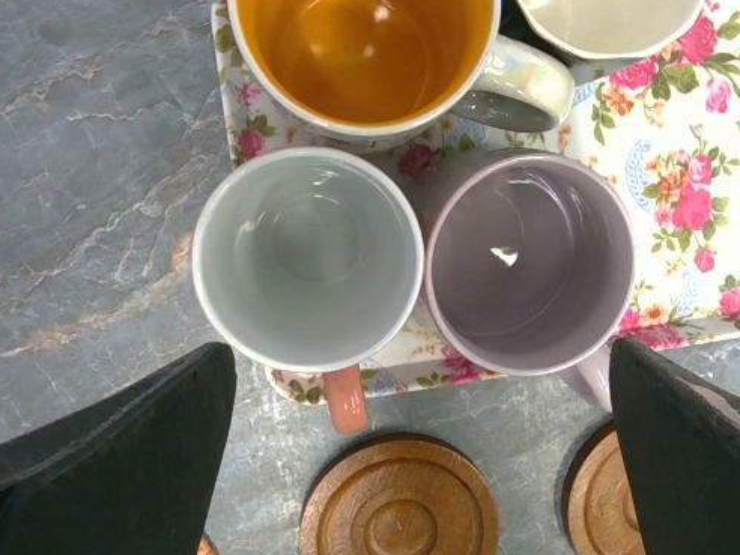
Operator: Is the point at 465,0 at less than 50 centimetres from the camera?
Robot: yep
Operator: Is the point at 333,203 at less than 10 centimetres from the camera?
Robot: nope
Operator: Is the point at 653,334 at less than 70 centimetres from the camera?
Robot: yep
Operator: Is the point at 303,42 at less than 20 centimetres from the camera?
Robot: nope
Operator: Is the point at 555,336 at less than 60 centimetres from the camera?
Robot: yep
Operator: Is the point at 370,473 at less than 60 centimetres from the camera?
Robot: yep
